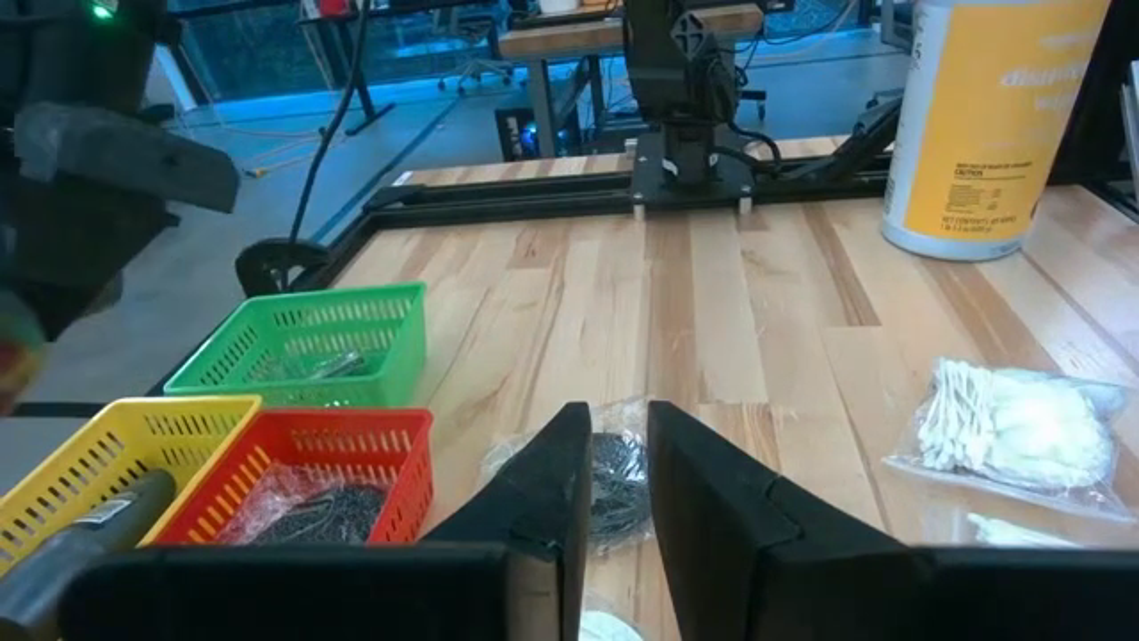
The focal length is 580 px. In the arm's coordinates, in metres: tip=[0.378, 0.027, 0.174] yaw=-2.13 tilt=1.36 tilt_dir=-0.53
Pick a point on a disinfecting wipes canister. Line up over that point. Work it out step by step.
Disinfecting wipes canister: pixel (1002, 50)
Where the gripper would land: below the image
Gap right in the image ≈ 0.268 m
Gap up in the image ≈ 0.324 m
Image right, in the arm's axes = (cos(yaw), sin(yaw)) = (cos(-2.13), sin(-2.13)) = (-0.531, -0.848)
Image up, in the arm's axes = (-sin(yaw), cos(yaw)) = (0.848, -0.531)
Move = gap right * image right + gap up * image up = 0.268 * (-0.531, -0.848) + 0.324 * (0.848, -0.531) = (0.132, -0.399) m
Goal = tip + move = (0.378, 0.027) + (0.132, -0.399) = (0.510, -0.372) m
Distance to move = sqrt(0.132^2 + (-0.399)^2) = 0.420 m
Already lined up (within 0.02 m)? 0.420 >= 0.02, so no
